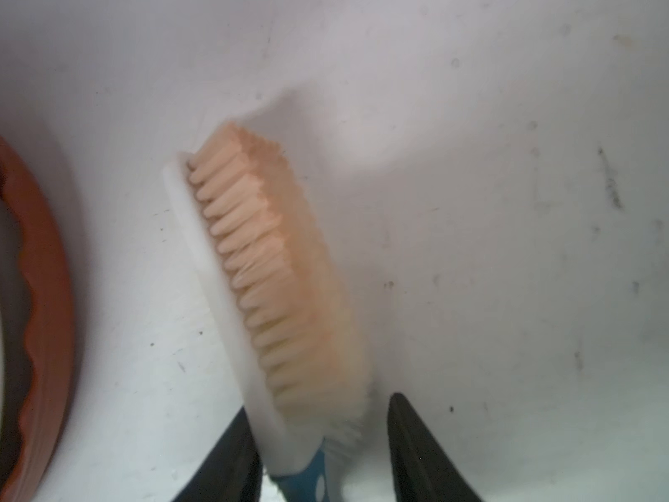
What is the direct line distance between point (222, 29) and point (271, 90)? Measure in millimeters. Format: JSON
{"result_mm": 33}

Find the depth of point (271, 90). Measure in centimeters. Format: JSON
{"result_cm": 11.1}

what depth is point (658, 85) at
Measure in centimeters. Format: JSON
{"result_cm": 10.3}

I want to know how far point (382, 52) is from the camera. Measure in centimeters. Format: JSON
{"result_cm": 10.9}

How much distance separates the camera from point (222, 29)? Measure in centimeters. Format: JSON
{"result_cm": 11.4}

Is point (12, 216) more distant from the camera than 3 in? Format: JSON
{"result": true}

